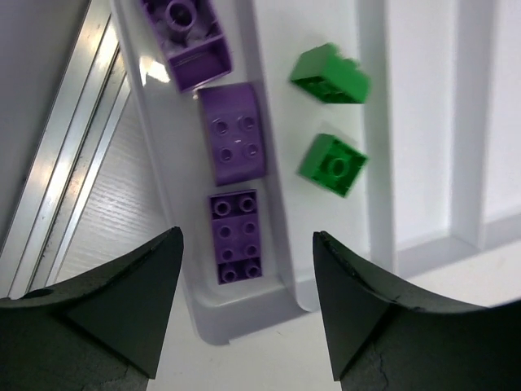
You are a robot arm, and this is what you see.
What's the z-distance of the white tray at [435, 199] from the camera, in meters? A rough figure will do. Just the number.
0.27
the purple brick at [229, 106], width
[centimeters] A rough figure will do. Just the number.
3
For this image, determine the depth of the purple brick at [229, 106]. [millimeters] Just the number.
185
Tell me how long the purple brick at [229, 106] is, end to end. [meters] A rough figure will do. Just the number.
0.06
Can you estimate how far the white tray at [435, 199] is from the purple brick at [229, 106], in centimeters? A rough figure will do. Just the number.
19
